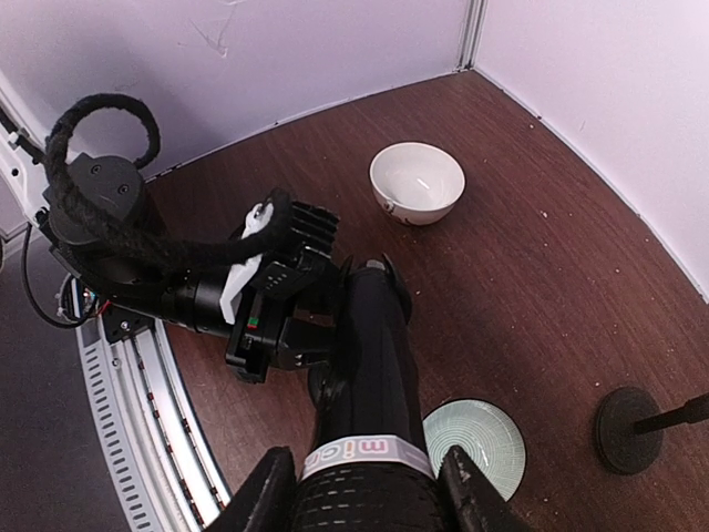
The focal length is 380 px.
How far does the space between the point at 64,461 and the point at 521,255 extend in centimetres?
63.4

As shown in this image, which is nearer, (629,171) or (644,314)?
(644,314)

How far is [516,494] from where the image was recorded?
1.035 feet

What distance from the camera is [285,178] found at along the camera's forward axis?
1.725 ft

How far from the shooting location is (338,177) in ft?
1.730

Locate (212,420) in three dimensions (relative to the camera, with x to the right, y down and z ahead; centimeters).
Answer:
(-15.7, 16.6, 35.4)

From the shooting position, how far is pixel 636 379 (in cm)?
37.4

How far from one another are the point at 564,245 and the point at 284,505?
0.510 metres

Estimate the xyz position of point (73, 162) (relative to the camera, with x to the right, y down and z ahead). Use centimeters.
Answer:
(-16.2, -5.7, 16.5)

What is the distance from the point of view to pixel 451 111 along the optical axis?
620 mm

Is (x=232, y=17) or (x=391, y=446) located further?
(x=232, y=17)

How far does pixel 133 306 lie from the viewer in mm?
224

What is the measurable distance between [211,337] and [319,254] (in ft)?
0.990

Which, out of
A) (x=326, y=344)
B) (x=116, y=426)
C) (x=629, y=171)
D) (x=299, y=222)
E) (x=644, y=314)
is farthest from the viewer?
(x=629, y=171)

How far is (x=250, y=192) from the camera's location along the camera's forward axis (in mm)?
513

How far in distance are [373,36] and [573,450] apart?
0.709 meters

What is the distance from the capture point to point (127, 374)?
14.58 inches

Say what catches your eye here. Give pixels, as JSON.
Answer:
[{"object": "black microphone", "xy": [371, 355]}]
